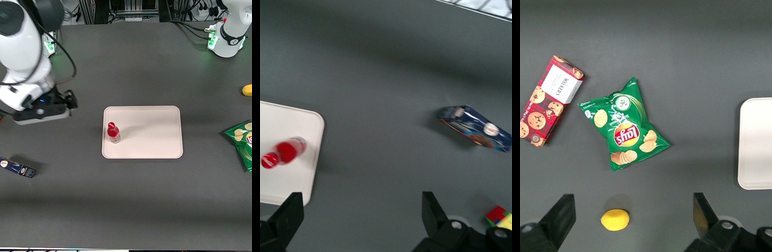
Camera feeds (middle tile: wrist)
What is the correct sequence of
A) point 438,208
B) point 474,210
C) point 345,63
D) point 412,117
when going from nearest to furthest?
point 438,208, point 345,63, point 412,117, point 474,210

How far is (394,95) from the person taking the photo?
57.6 cm

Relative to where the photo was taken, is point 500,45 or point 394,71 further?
point 500,45

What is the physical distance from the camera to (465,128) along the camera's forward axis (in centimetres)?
53.0

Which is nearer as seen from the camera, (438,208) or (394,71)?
(438,208)

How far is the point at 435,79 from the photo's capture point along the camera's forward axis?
1.950 feet

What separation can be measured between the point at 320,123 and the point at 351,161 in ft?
0.45

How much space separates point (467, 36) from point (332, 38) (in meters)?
0.39

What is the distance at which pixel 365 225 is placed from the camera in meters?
0.58

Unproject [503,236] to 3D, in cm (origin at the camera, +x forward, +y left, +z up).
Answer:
(8.8, -5.0, -4.7)

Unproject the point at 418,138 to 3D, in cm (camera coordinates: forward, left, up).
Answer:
(59.6, -9.3, -3.7)

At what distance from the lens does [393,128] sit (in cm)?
58.2

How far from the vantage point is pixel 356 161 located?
56.9cm

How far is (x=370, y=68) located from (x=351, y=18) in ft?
0.47

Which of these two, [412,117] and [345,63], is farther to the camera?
[412,117]

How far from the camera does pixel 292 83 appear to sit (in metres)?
0.53

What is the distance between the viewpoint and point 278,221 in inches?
4.05

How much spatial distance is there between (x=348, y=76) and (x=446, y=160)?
376 millimetres

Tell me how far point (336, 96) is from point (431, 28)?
332 millimetres

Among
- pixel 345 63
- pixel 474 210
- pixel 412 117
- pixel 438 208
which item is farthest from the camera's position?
pixel 474 210

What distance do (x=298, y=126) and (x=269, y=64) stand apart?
0.18 m

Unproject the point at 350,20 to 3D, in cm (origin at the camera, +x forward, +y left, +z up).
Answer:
(54.2, 9.8, 28.8)

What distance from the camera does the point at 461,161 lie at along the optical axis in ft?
2.05
